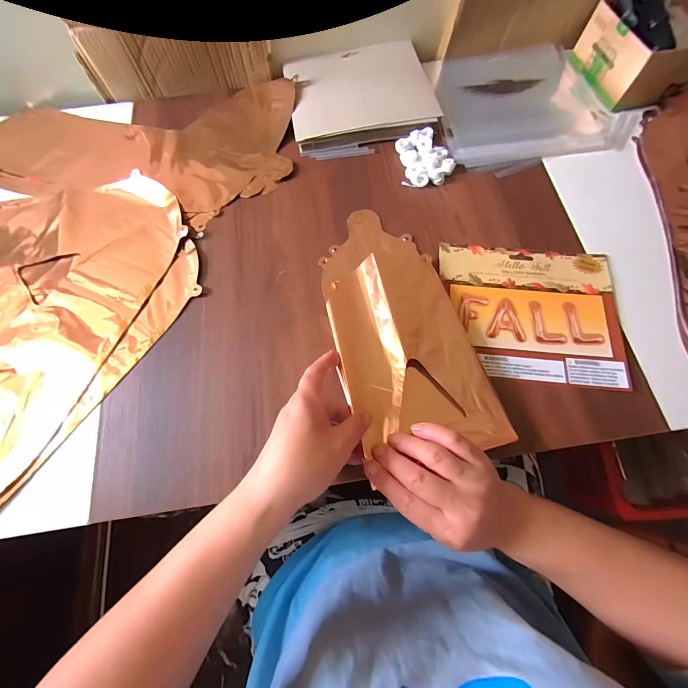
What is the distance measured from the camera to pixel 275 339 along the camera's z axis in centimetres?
35.6

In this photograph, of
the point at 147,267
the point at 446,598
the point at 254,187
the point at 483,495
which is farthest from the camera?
the point at 254,187

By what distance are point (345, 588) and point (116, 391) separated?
30.8 cm

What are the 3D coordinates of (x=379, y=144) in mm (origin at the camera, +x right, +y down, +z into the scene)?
(49, -277, 451)

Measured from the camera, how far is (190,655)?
206 mm

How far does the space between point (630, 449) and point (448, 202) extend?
512mm

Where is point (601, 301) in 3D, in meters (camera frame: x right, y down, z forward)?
(0.288, -0.047, 0.364)

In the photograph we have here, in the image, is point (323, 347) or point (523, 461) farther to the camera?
point (523, 461)

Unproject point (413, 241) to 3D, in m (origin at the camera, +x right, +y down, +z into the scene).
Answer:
(0.085, -0.124, 0.396)

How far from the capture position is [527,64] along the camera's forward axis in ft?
1.584

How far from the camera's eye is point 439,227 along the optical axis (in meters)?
0.403

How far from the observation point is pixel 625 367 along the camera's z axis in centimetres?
33.7

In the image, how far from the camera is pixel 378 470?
0.903ft

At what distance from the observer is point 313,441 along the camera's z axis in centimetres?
24.1

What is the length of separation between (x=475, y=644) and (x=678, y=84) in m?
0.704

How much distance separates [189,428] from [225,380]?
0.058 meters

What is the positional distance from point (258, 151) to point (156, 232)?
6.98 inches

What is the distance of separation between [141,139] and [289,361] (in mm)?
411

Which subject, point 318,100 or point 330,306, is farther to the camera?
point 318,100

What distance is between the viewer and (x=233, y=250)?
40.1cm

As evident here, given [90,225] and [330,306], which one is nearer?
[330,306]

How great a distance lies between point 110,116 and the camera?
0.493 meters

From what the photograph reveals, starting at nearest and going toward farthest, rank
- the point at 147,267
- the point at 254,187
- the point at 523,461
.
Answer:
the point at 147,267, the point at 254,187, the point at 523,461
